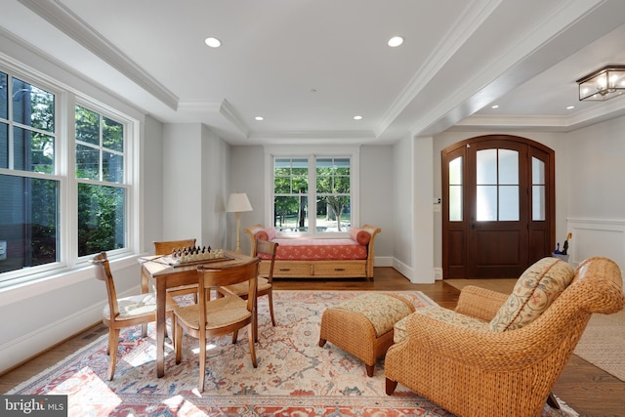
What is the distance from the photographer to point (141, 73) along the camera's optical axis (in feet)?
8.37

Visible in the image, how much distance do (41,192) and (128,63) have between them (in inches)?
55.6

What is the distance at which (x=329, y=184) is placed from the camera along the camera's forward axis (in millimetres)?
5238

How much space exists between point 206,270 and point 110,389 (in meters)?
1.06

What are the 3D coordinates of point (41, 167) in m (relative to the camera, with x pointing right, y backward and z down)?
(-2.42, -2.24, -0.37)

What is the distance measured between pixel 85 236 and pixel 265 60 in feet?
8.58

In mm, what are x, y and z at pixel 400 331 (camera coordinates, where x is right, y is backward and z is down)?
(575, -1630, 800)

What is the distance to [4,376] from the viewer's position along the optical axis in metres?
1.79

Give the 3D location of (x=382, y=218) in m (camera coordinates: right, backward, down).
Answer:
(1.42, -5.09, 0.20)

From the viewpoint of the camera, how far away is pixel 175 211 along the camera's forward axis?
12.1ft

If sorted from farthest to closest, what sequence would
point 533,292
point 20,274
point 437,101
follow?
1. point 437,101
2. point 20,274
3. point 533,292

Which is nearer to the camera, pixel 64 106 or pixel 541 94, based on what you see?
pixel 64 106

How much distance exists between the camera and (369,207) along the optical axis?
16.7 ft

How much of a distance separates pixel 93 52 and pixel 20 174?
1.16m

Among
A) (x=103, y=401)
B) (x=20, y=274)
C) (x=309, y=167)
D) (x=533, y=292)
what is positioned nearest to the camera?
(x=533, y=292)

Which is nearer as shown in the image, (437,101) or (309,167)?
(437,101)

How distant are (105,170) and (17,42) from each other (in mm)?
1321

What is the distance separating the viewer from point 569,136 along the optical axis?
13.7ft

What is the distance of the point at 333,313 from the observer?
203cm

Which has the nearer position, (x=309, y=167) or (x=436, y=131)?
(x=436, y=131)

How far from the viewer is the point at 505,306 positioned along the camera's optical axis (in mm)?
1302

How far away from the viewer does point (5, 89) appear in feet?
6.46

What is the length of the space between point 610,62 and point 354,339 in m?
3.54
